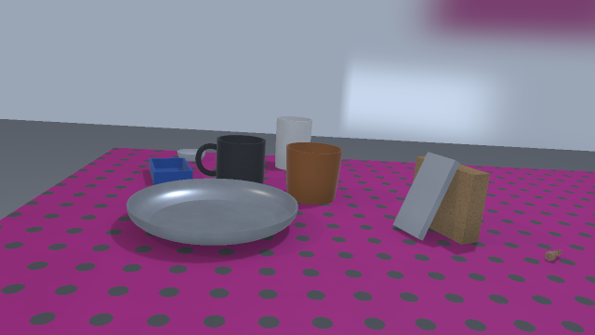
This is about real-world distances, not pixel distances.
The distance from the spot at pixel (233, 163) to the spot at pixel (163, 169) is 185 mm.
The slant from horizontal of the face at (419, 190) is 66 deg.
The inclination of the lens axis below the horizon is 14 deg.
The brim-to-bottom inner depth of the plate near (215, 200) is 27 mm.
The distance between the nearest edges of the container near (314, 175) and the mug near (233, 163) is 46 mm.
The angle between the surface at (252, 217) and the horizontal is 0 deg.
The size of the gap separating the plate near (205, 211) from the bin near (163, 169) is 82 mm.
